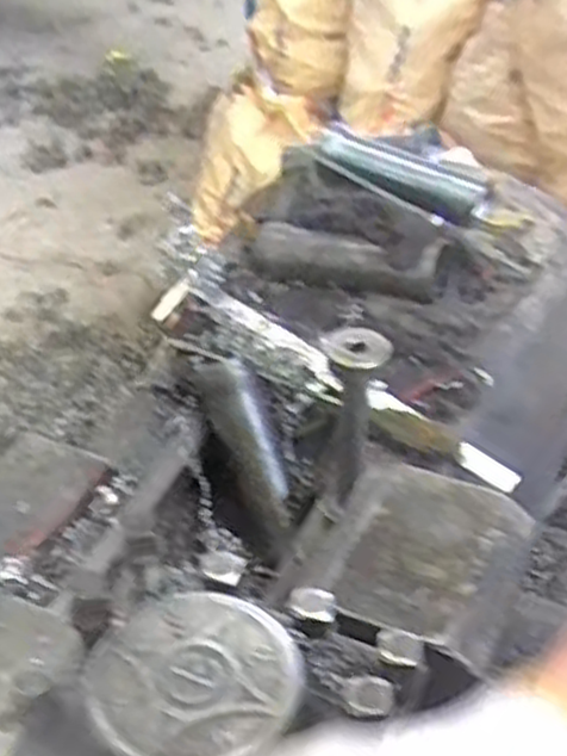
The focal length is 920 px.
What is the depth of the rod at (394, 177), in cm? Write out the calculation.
Endpoints: (321, 134), (482, 206)
Physical size ≈ 19.1 cm
Apparent size = √((482 - 321)² + (206 - 134)²) = 176 px
Distance = focal length · physical size / apparent size = 920 · 19.1 / 176 = 99.8 cm
